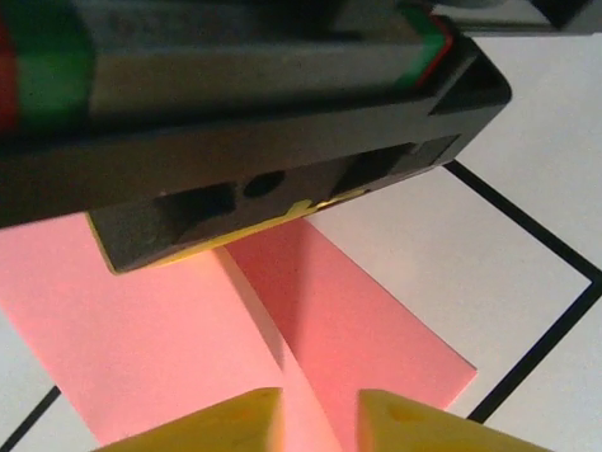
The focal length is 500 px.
Question: Tell me the distance between the surface at (168,377) and the surface at (399,262).
Answer: 8.2 cm

Question: Distance from camera to the surface at (168,377): does it exceed 30 cm?
Answer: No

Question: How far does the camera sit from the surface at (180,394)?
Answer: 15.8 cm

Question: Does the surface at (313,420) lie beyond 10 cm of the camera?
Answer: Yes

Question: What's the distance from my viewpoint to the surface at (399,262)?
Answer: 14.7 cm

Question: How far off is the surface at (313,420) from the surface at (180,394)?
Answer: 4.3 cm

Question: Compare the depth of the surface at (452,302) and the surface at (584,23). Which is farther?
Answer: The surface at (452,302)

Question: Let me know the depth of the surface at (307,387).
Answer: 14.7 cm

